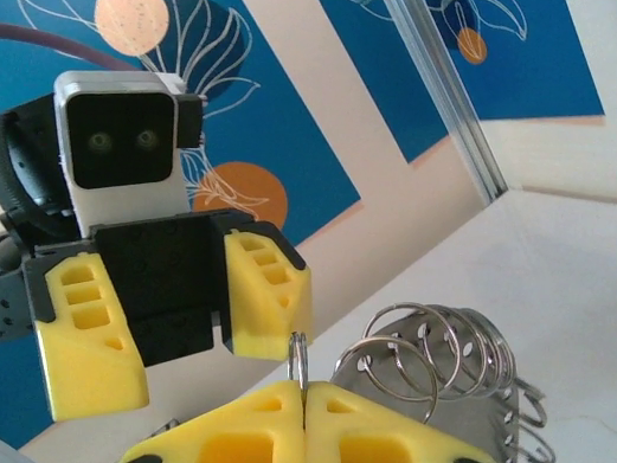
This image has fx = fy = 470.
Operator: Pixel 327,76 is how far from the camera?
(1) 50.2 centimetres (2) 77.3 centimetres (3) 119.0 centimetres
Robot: 2
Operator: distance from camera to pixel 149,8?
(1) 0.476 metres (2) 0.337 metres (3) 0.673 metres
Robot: 3
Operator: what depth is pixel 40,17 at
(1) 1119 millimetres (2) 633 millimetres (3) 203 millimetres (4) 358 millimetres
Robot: 2
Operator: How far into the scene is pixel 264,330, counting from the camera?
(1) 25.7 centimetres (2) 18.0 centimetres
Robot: 2
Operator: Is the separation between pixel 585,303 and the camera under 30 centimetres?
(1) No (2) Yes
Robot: 1
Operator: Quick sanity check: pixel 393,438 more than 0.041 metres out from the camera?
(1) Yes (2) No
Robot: 1
